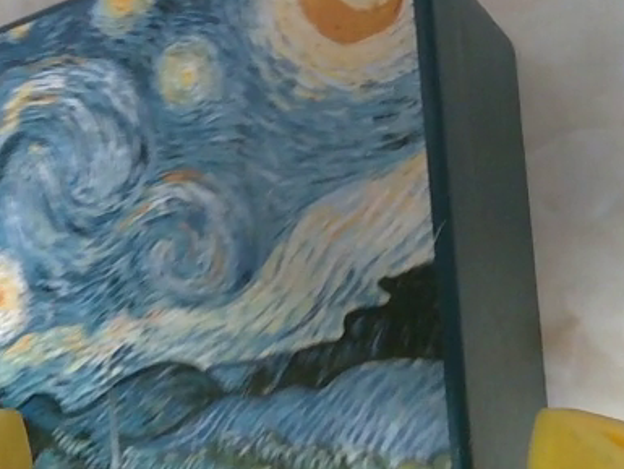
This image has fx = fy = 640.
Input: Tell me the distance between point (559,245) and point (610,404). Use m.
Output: approx. 0.04 m
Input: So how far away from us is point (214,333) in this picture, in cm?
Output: approx. 12 cm
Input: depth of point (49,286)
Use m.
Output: approx. 0.14 m
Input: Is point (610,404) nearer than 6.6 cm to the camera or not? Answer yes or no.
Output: no
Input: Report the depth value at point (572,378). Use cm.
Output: approx. 16 cm
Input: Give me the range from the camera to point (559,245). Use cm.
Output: approx. 16 cm
